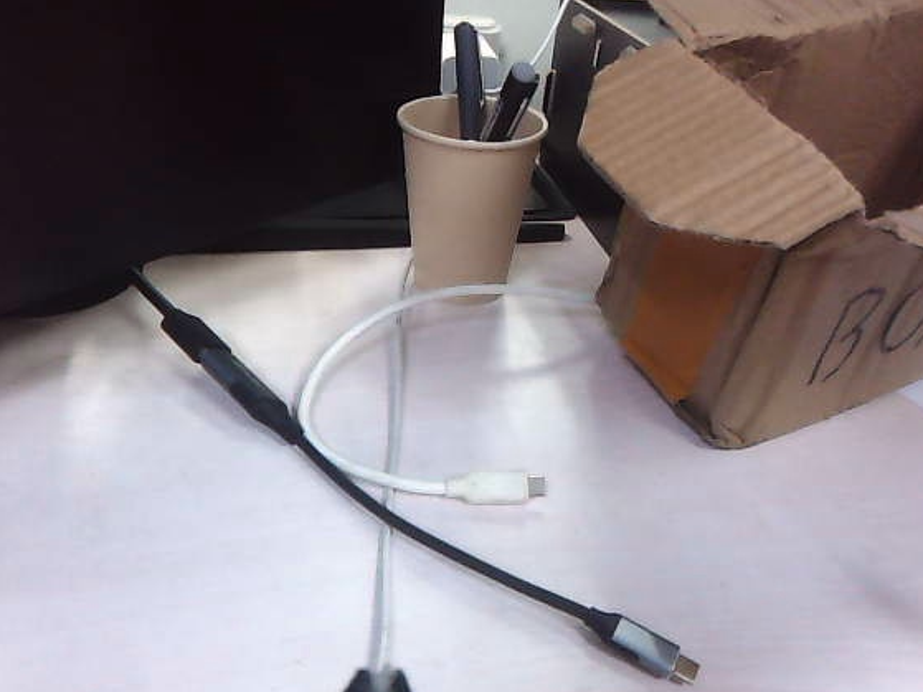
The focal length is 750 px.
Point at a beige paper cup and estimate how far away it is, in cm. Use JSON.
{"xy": [466, 185], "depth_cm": 36.0}
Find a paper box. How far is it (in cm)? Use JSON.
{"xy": [785, 149], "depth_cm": 24.0}
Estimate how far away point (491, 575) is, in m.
0.263
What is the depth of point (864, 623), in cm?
26.4
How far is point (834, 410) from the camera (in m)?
0.352
